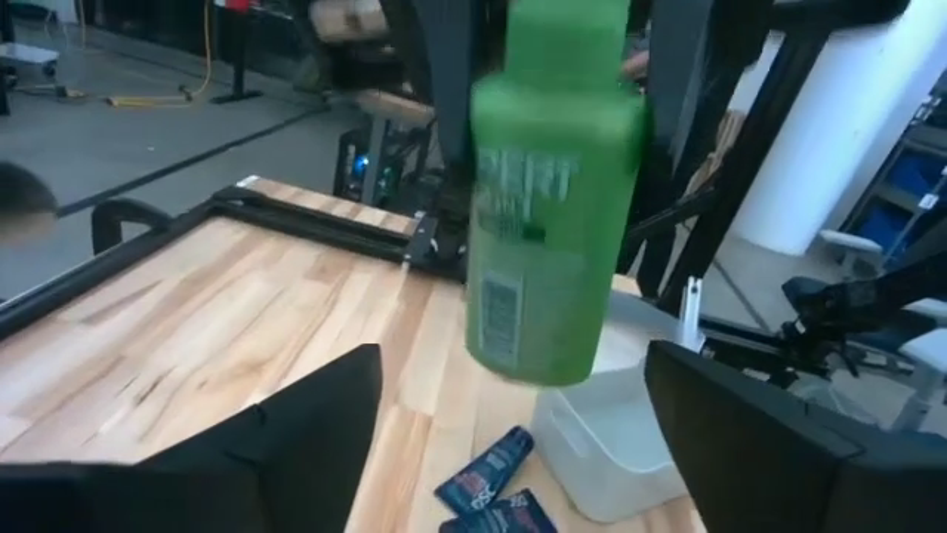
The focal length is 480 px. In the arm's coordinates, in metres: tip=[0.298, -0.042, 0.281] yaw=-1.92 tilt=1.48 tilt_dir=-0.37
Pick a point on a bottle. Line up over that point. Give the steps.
Bottle: at (551, 193)
Spot straight below the gripper: (520, 354)
Gap right in the image ~ -0.004 m
Gap up in the image ~ 0.006 m
Image right, in the arm's axes = (cos(yaw), sin(yaw)) = (cos(-1.92), sin(-1.92)) = (-0.342, -0.940)
Image up, in the arm's axes = (-sin(yaw), cos(yaw)) = (0.940, -0.342)
Move = gap right * image right + gap up * image up = -0.004 * (-0.342, -0.940) + 0.006 * (0.940, -0.342) = (0.007, 0.002) m
Goal = tip + move = (0.298, -0.042) + (0.007, 0.002) = (0.305, -0.040) m
Length of the move = sqrt(0.007**2 + 0.002**2) = 0.007 m
Lined up to begin with (within 0.02 m)? 0.007 < 0.02, so yes
